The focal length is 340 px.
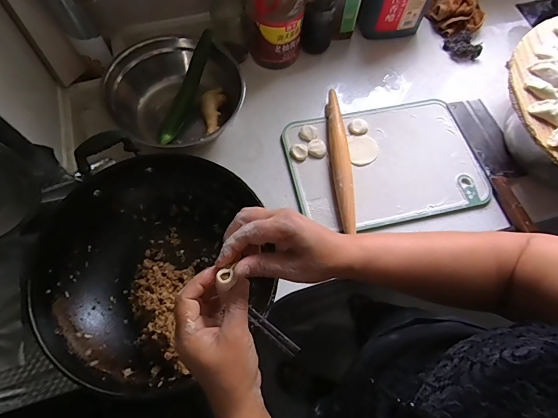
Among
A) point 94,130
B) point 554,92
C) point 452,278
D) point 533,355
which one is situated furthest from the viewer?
point 94,130

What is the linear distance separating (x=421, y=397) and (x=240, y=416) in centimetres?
14.8

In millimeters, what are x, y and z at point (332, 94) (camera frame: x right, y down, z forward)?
(114, -242, 719)

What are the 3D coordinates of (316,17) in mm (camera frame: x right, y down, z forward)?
(81, -410, 728)

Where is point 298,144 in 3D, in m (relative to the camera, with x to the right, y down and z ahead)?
(0.040, -0.130, 0.688)

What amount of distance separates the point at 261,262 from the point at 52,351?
341 mm

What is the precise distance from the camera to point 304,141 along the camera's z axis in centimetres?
69.4

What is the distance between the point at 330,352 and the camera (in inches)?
59.50

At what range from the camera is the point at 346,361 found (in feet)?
4.89

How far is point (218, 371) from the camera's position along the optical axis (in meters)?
0.29

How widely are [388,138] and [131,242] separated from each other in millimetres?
546

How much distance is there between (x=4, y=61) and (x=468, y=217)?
33.00 inches

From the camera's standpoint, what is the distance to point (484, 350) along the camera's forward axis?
25.7cm

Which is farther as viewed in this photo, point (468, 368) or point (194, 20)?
point (194, 20)

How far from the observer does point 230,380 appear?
0.29 meters

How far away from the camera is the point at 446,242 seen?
35.7 centimetres

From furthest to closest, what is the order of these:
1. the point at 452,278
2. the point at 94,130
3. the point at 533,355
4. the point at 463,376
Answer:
1. the point at 94,130
2. the point at 452,278
3. the point at 463,376
4. the point at 533,355

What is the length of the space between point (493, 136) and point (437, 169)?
16.0 centimetres

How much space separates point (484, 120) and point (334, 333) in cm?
111.6

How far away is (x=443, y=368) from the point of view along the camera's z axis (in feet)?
0.90

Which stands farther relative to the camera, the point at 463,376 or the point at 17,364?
the point at 17,364

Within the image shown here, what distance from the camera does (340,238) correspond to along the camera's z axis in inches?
13.53

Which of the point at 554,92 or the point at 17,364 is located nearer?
the point at 17,364
